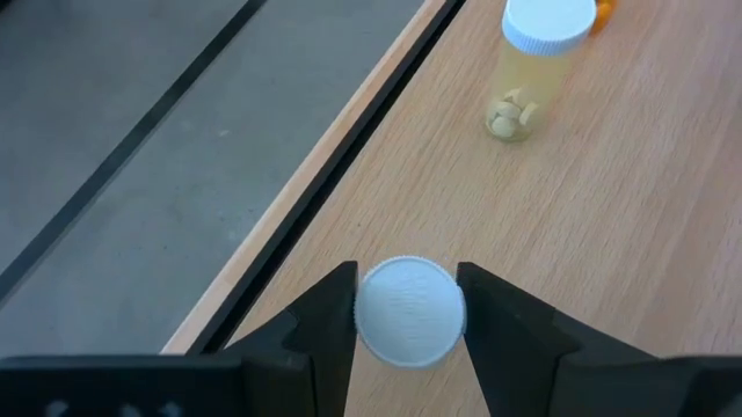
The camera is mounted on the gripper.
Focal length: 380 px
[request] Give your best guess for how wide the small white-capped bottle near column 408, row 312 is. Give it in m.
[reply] Approx. 0.026 m
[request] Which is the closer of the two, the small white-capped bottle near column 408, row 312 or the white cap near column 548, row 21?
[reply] The small white-capped bottle
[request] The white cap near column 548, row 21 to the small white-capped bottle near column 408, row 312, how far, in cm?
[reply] Approx. 9.5 cm
